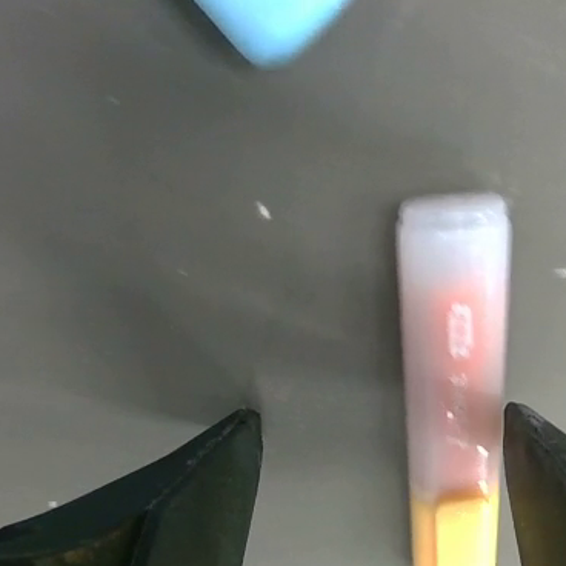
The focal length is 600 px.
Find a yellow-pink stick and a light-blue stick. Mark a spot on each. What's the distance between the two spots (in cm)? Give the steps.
Yellow-pink stick: at (454, 396), depth ≈ 14.0 cm
Light-blue stick: at (268, 3), depth ≈ 9.2 cm
Gap in the image plane ≈ 7.4 cm
Depth gap = 14.0 − 9.2 = 4.8 cm
Straight-line distance = √(gap in the image plane² + depth gap²) = √(7.4² + 4.8²) = 8.8 cm
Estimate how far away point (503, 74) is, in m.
0.116
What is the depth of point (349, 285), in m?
0.134
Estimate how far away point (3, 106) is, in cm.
10.9
